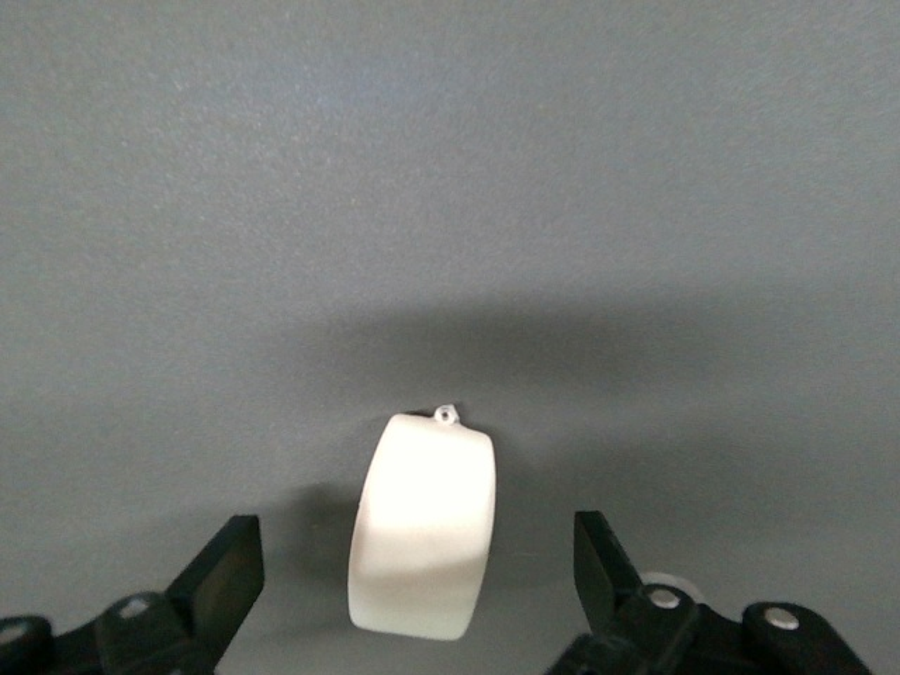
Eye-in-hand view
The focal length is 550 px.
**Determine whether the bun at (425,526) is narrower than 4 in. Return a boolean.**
True

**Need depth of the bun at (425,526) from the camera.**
About 14.5 cm

